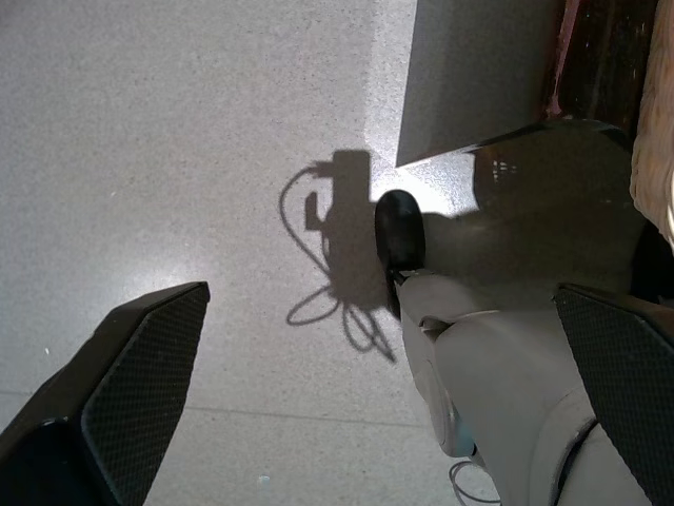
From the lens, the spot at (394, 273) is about 0.579 meters away.
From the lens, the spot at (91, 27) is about 0.625 meters away.
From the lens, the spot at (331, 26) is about 0.587 meters away.
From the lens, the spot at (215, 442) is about 0.671 meters away.
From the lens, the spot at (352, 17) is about 0.583 meters away.
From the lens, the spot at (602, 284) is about 0.591 meters away.
